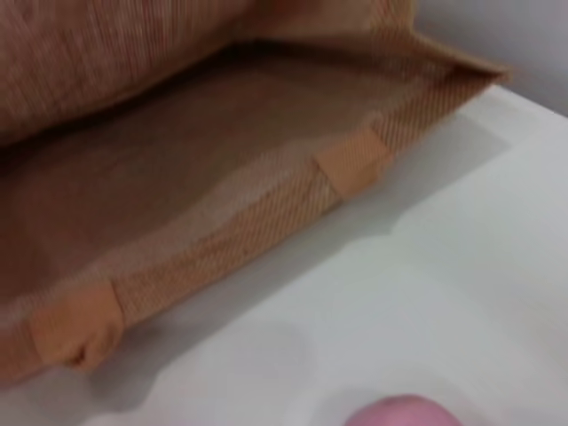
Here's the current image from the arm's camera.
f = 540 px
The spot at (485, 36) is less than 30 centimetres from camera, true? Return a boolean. false
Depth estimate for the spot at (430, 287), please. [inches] It's roughly 10.6 inches from the lens.
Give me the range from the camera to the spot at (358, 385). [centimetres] Roughly 24.0 centimetres.
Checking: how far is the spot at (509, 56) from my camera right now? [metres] Somewhere near 0.395 metres.
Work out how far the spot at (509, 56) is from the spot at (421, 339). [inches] About 9.7 inches, straight-line.
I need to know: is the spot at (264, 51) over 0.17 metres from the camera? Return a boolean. true
